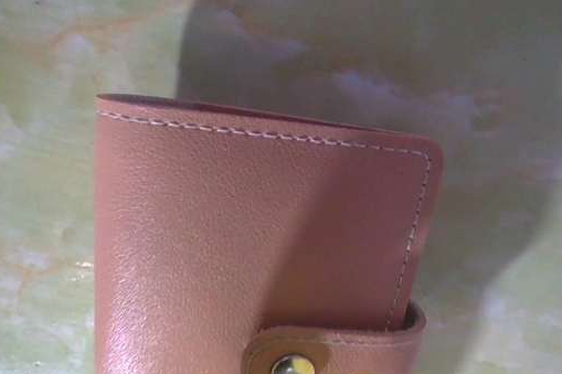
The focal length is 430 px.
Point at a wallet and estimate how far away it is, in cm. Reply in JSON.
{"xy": [262, 236], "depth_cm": 8.8}
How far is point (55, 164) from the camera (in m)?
0.108
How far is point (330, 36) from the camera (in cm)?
9.7
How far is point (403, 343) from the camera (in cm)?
9.8
